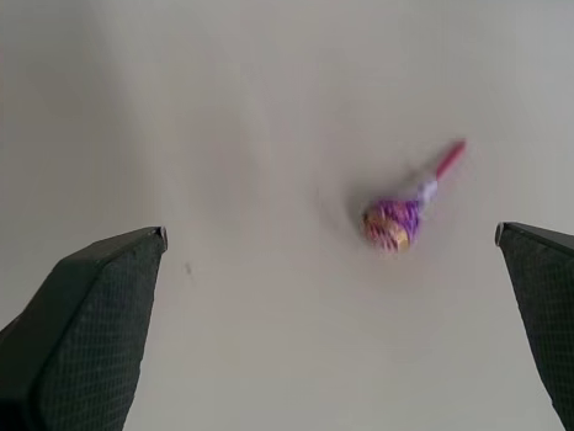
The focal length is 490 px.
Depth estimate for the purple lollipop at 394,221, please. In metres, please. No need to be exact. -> It's 0.21 metres away.
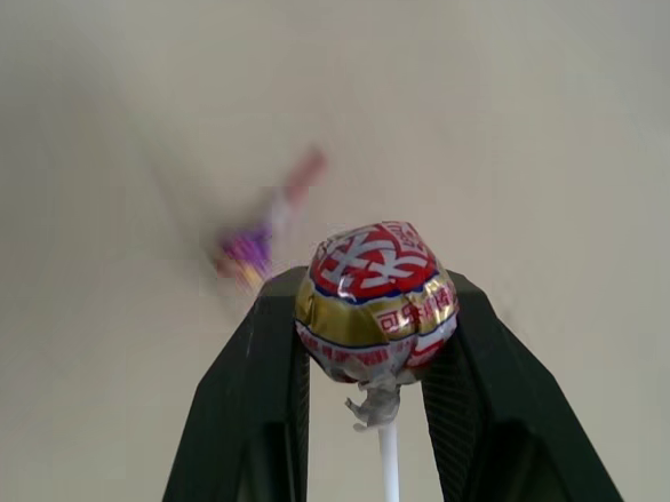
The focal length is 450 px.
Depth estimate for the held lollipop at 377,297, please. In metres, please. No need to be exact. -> It's 0.07 metres away.
